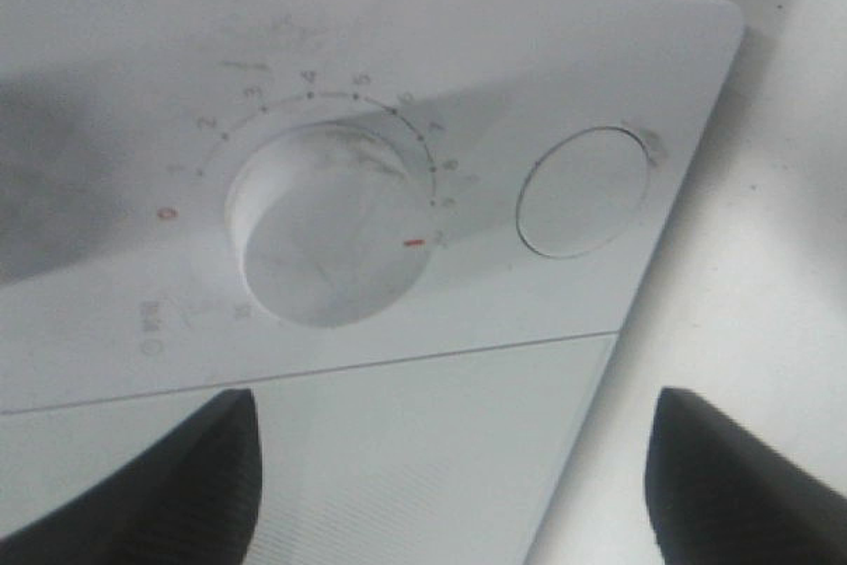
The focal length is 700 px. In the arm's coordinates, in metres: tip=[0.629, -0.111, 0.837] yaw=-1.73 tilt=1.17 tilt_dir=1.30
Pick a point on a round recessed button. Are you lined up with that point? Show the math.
Round recessed button: at (584, 189)
Where the gripper would land if lowered vertically: (832, 357)
Gap right in the image ≈ -0.036 m
Gap up in the image ≈ 0.035 m
Image right, in the arm's axes = (cos(yaw), sin(yaw)) = (cos(-1.73), sin(-1.73)) = (-0.159, -0.987)
Image up, in the arm's axes = (-sin(yaw), cos(yaw)) = (0.987, -0.159)
Move = gap right * image right + gap up * image up = -0.036 * (-0.159, -0.987) + 0.035 * (0.987, -0.159) = (0.040, 0.030) m
Target = tip + move = (0.629, -0.111) + (0.040, 0.030) = (0.669, -0.081) m
Length of the move = sqrt(0.040^2 + 0.030^2) = 0.050 m
Lined up (within 0.02 m)? 0.050 >= 0.02, so no
